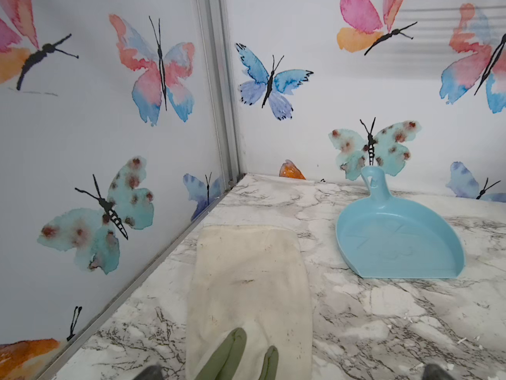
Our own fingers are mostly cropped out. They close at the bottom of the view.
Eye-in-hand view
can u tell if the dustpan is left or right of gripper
Right

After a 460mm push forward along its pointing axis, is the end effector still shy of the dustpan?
No

